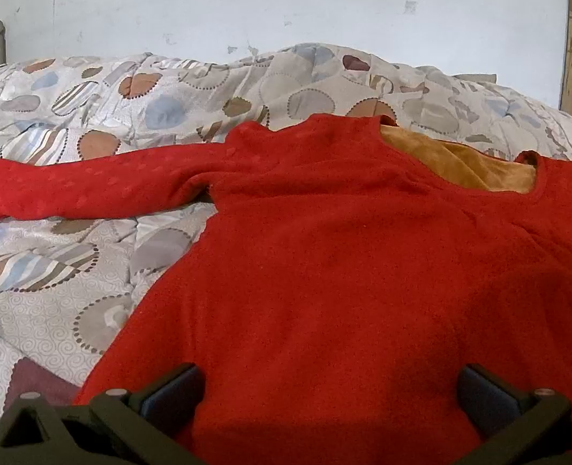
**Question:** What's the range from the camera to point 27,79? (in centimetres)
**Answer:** Point 27,79 sits about 57.7 cm away.

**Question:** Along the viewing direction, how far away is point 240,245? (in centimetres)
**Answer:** Its depth is about 21.3 cm.

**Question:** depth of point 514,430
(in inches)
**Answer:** About 2.7 in.

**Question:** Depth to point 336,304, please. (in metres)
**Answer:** About 0.165 m from the camera.

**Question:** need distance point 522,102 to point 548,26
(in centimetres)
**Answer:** Estimated: 98.5 cm.

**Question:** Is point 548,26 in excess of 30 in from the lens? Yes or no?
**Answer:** yes

